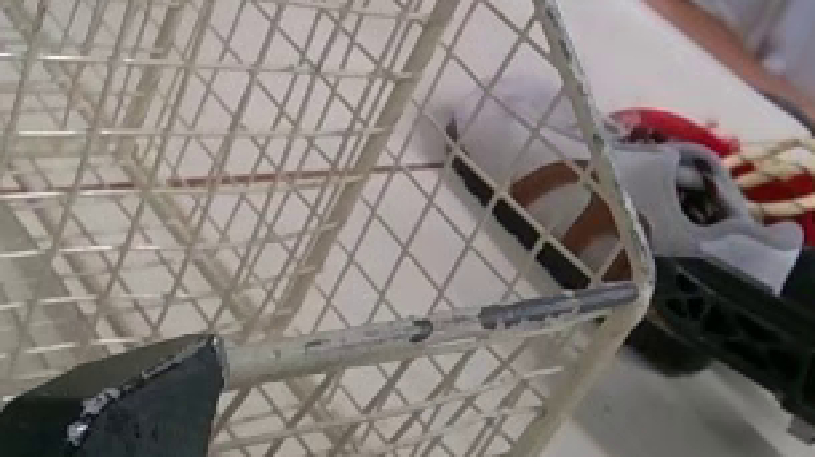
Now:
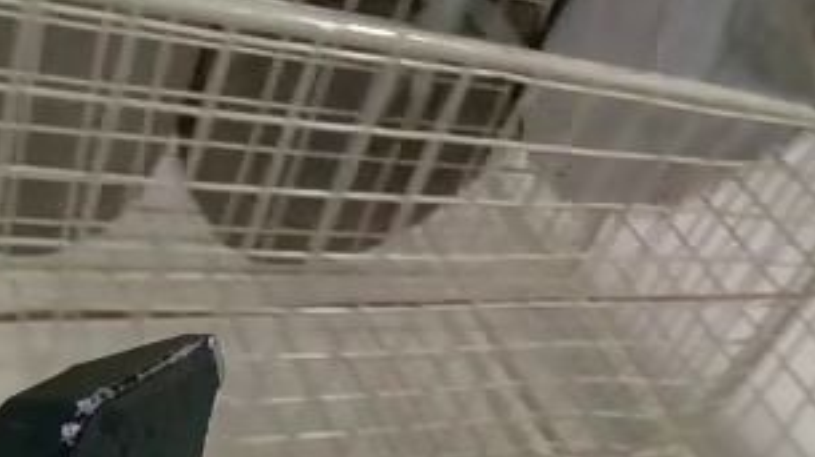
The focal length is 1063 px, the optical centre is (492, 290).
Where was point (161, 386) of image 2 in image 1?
on the gripper
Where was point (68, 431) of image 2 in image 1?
on the gripper
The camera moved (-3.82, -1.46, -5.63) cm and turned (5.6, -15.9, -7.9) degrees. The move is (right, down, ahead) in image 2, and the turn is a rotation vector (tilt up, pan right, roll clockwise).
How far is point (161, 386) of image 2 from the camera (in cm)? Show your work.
In image 1: it moves with the camera, so can't triangulate
Depth by eye ≈ 8.5 cm
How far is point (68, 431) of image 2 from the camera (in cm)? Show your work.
In image 1: it moves with the camera, so can't triangulate
Depth by eye ≈ 7.1 cm
